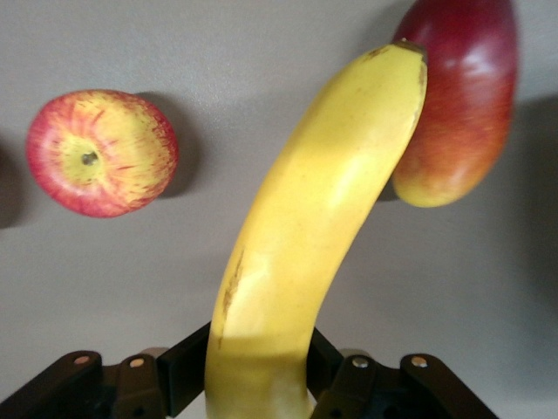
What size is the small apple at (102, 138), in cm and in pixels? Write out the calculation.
True size ≈ 6.7 cm
Endpoints: (102, 90), (102, 216)
Apparent size = 216 - 90 = 126 px
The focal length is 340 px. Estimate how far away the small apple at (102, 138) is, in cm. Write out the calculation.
Depth = focal length · true size / apparent size = 340 · 6.7 / 126 = 18.1 cm
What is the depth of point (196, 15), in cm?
20.8
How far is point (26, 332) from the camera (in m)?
0.29
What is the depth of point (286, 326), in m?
0.11
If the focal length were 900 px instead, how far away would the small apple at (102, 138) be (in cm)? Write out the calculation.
Depth = focal length · true size / apparent size = 900 · 6.7 / 126 = 47.9 cm
